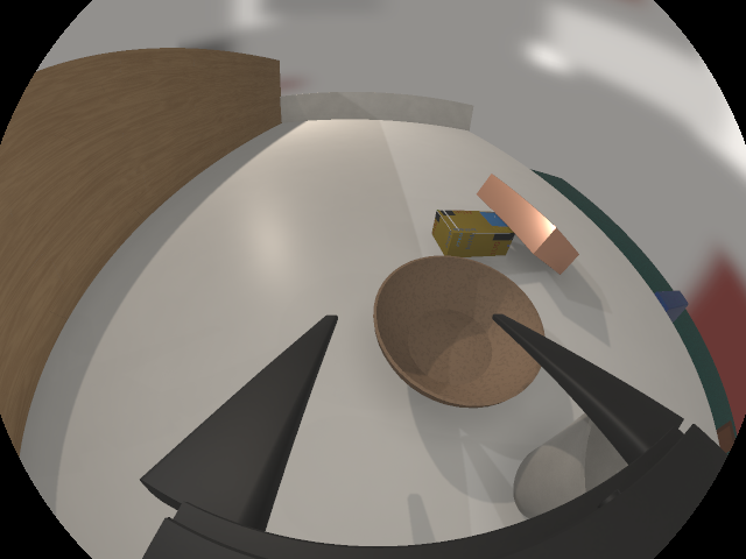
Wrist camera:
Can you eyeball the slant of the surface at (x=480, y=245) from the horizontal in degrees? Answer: 90 deg
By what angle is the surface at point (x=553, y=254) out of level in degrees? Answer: 90 deg
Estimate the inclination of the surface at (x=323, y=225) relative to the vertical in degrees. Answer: 90 deg
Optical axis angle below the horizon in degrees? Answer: 44 deg
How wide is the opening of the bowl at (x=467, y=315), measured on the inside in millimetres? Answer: 133 millimetres
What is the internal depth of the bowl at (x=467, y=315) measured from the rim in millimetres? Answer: 40 millimetres
